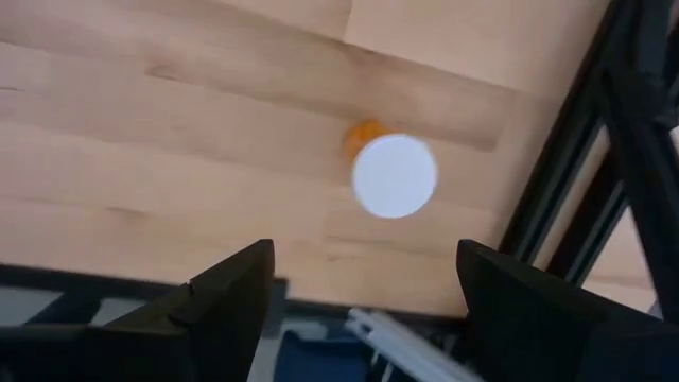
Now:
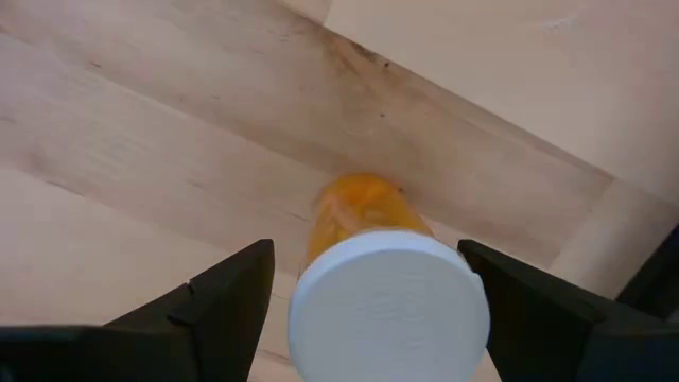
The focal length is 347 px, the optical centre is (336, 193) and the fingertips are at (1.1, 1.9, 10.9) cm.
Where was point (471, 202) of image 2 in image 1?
[439, 121]
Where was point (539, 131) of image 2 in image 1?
[469, 74]
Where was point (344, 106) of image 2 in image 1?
[360, 83]
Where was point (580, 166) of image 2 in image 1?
[497, 88]
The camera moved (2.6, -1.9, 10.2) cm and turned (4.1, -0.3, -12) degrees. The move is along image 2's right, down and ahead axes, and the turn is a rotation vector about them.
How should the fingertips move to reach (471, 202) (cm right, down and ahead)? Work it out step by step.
Match in image 1: (439, 121)
Lens distortion: small
With the camera's turn undone = (439, 121) rotated by (-4.1, 0.3, 12) degrees = (450, 169)
Parallax in y = 169 - 202 = -33 px
Pixels from centre = 169 - 193 = -24 px
Depth = (focal length · move down - pixels from centre · move ahead) / parallax = (347 · (-1.9) - (-24) · 10.2) / (-33) = (-659.3 - (-244.8)) / (-33) = -414.5 / (-33) = 12.6 cm
Right of the camera = (x - centre x) · depth / focal length = (471 - 336) · 12.6 / 347 = 4.9 cm
Down from the camera = (y - centre y) · depth / focal length = (202 - 193) · 12.6 / 347 = 0.3 cm
Offset = (right, down, depth) - fingertips = (4.9, 0.3, 12.6) - (1.1, 1.9, 10.9) = (3.8, -1.6, 1.7) cm
Would closing now pinch that exact spot? no
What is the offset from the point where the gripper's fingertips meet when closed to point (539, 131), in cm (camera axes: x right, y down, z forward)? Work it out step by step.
Match in image 1: (469, 74)
Lens distortion: small
With the camera's turn undone = (469, 74) rotated by (-4.1, 0.3, 12) degrees = (488, 130)
Parallax in x = 488 - 539 = -51 px
Pixels from centre = 488 - 336 = 152 px
Depth = (focal length · move right - pixels from centre · move ahead) / parallax = (347 · 2.6 - 152 · 10.2) / (-51) = (902.2 - 1550.4) / (-51) = -648.2 / (-51) = 12.7 cm
Right of the camera = (x - centre x) · depth / focal length = (539 - 336) · 12.7 / 347 = 7.4 cm
Down from the camera = (y - centre y) · depth / focal length = (131 - 193) · 12.7 / 347 = -2.3 cm
Offset = (right, down, depth) - fingertips = (7.4, -2.3, 12.7) - (1.1, 1.9, 10.9) = (6.3, -4.2, 1.8) cm
Would closing now pinch that exact spot? no
